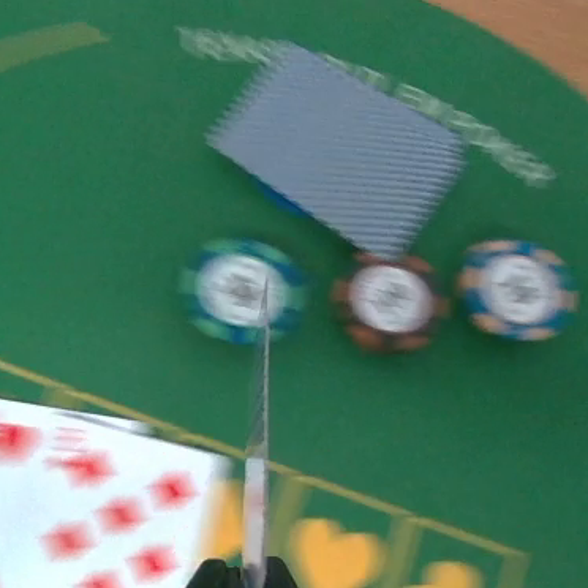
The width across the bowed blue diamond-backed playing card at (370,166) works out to 9.3 cm.
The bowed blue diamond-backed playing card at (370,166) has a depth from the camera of 25.3 cm.
